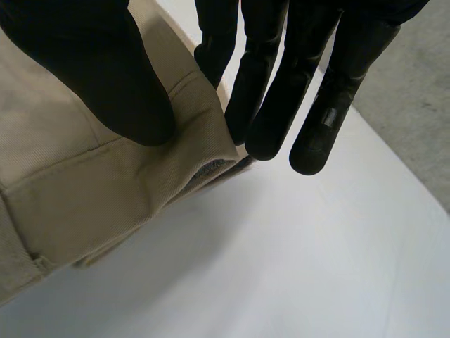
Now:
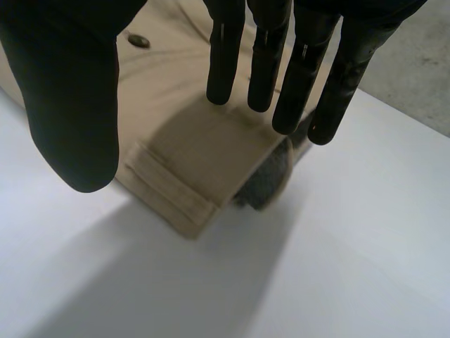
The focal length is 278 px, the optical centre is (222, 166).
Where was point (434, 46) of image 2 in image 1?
[438, 94]
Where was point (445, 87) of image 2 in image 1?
[434, 136]
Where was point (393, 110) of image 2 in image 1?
[380, 143]
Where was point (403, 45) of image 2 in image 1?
[410, 83]
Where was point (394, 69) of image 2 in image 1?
[395, 103]
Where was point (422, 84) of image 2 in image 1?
[415, 127]
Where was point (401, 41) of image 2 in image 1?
[410, 79]
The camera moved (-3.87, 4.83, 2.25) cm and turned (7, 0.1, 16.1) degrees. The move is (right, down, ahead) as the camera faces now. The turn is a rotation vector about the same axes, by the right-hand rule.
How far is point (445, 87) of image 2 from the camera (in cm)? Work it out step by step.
In image 1: (434, 136)
Lens distortion: small
Corrected for the turn = (434, 136) rotated by (-7, -0.1, -16.1) degrees = (418, 113)
Shift in x = 418 − 445 = -27 px
Pixels from centre = 418 − 222 = 196 px
Depth = (focal length × move right − pixels from centre × move ahead) ÷ shift = (278 × (-3.87) − 196 × 2.25) ÷ (-27) = (-1075.86 − 441) ÷ (-27) = -1516.86 ÷ (-27) = 56.2 cm
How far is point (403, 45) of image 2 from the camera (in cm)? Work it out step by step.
In image 1: (410, 83)
Lens distortion: small
Corrected for the turn = (410, 83) rotated by (-7, -0.1, -16.1) degrees = (378, 72)
Shift in y = 72 − 45 = 27 px
Pixels from centre = 72 − 166 = -94 px
Depth = (focal length × move down − pixels from centre × move ahead) ÷ shift = (278 × 4.83 − (-94) × 2.25) ÷ 27 = (1342.74 − (-211.5)) ÷ 27 = 1554.24 ÷ 27 = 57.6 cm
